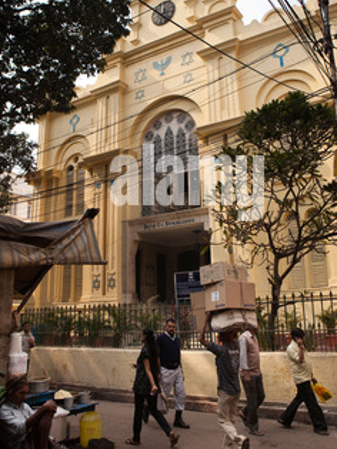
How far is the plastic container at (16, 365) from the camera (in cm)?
560.2
